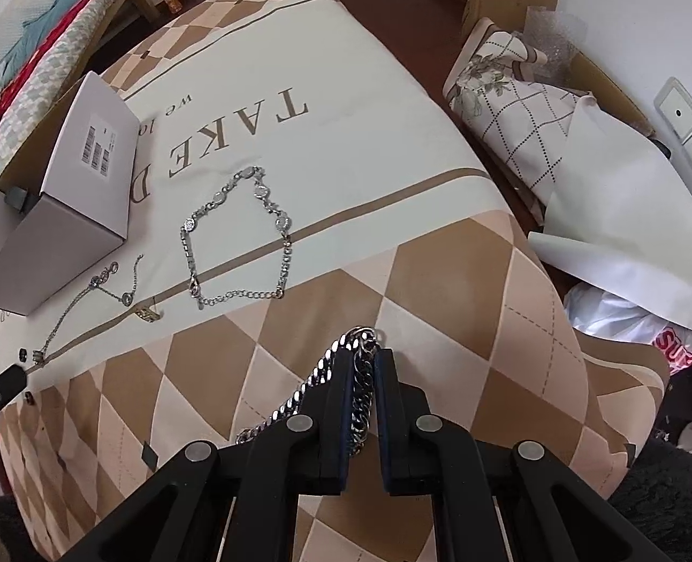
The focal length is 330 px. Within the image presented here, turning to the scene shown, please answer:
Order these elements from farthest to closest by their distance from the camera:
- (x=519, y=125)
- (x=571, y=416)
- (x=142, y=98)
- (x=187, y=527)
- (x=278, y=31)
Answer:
(x=519, y=125), (x=142, y=98), (x=278, y=31), (x=571, y=416), (x=187, y=527)

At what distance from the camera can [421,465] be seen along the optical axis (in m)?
0.068

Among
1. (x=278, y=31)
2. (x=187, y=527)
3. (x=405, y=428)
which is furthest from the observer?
(x=278, y=31)

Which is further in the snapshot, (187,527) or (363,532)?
(363,532)

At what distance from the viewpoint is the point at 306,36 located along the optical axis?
0.634ft

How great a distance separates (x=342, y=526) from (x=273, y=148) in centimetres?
19.0

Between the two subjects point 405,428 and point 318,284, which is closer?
point 405,428

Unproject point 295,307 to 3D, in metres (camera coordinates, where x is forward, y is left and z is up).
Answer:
(0.143, 0.022, -0.011)

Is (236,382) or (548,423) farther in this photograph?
(236,382)

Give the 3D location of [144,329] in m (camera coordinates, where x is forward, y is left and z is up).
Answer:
(0.159, 0.113, -0.028)

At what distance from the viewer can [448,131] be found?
150 mm

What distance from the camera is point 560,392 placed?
10.9cm

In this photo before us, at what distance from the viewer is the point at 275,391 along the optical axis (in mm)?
135

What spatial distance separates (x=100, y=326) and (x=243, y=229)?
4.75 inches

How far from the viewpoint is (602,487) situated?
3.64 inches

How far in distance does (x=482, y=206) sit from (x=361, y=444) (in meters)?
0.114

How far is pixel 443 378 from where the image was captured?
12.2 centimetres

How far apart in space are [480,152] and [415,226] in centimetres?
49.1

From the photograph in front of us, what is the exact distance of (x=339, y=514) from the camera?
0.116 m

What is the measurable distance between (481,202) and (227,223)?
0.125m

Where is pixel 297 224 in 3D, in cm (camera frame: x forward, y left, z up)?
(15.3, 2.3, 2.7)

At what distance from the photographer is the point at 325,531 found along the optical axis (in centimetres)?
11.5

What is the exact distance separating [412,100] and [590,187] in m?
0.361
